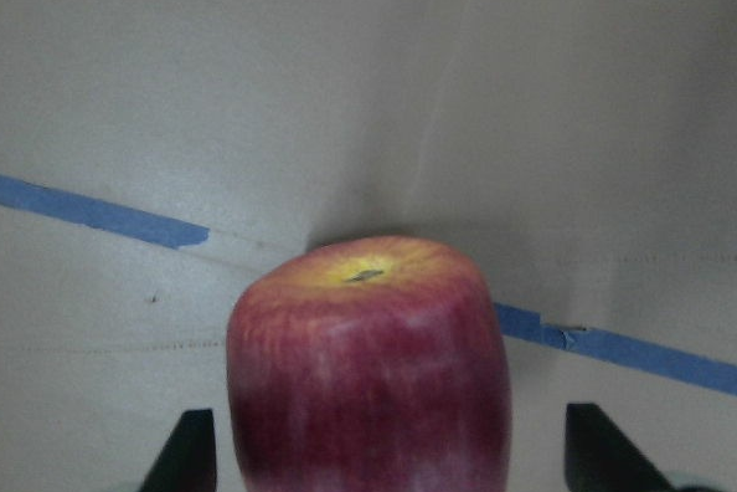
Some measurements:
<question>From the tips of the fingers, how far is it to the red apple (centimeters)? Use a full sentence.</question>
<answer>From the end effector fingertips to the red apple it is 4.6 centimeters.</answer>
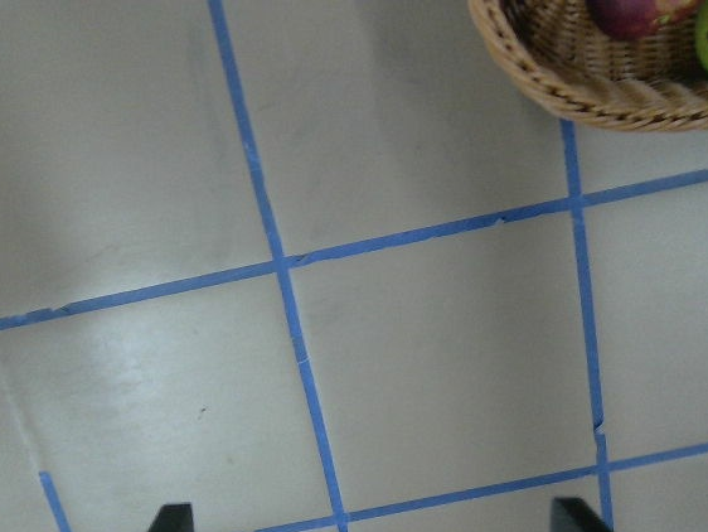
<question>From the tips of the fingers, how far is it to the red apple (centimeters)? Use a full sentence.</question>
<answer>From the end effector fingertips to the red apple it is 41.1 centimeters.</answer>
